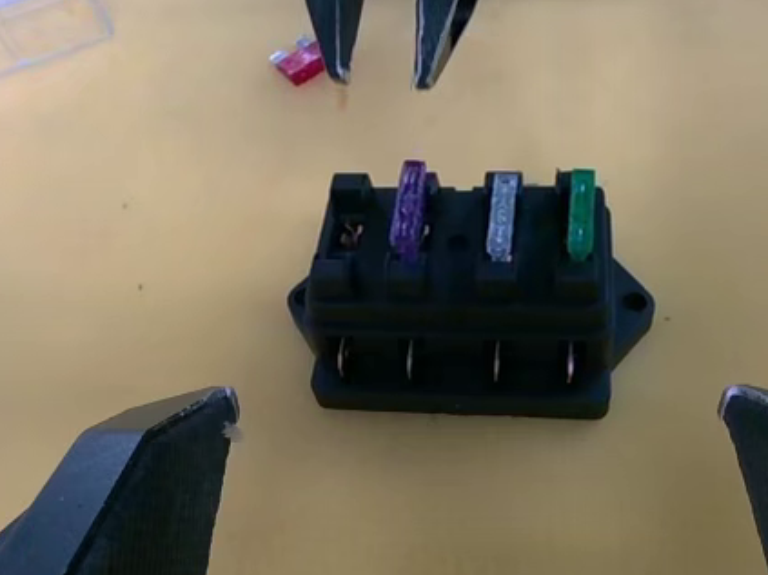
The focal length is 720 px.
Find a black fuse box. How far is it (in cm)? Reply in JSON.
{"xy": [469, 302], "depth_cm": 13.6}
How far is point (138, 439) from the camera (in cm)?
7.3
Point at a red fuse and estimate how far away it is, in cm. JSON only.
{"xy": [298, 62], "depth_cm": 21.2}
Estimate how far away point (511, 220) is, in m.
0.138
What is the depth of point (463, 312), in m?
0.137
